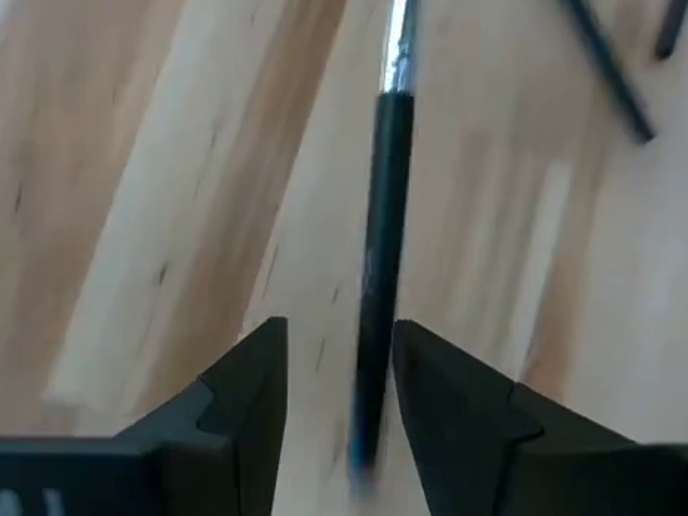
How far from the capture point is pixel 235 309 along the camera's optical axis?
0.437ft

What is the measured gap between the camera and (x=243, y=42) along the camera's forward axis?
13.9 cm

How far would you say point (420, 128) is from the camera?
0.15 meters

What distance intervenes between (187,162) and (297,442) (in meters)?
0.09

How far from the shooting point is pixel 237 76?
0.14 m

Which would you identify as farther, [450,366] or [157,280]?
[157,280]

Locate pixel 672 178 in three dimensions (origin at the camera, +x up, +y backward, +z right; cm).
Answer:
(2.7, -17.2, 11.1)

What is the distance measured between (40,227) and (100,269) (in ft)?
0.06

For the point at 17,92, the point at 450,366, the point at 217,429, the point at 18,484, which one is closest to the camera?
the point at 18,484

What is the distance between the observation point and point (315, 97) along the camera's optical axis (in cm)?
14.3

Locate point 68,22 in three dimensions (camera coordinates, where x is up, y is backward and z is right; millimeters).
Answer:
(65, -127, -76)

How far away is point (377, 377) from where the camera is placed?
10.2 centimetres

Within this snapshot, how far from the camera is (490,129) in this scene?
156mm

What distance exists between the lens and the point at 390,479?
0.462 feet

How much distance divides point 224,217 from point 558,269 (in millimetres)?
106

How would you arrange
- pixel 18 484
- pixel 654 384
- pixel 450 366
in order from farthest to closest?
pixel 654 384 → pixel 450 366 → pixel 18 484

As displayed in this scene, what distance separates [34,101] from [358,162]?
92mm

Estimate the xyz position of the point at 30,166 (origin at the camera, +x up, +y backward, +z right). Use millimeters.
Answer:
(25, -122, -84)

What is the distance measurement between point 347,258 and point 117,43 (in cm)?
8.9

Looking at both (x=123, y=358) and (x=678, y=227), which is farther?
(x=678, y=227)

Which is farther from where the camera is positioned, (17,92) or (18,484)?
(17,92)

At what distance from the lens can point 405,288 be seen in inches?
5.74

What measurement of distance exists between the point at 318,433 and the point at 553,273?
89mm
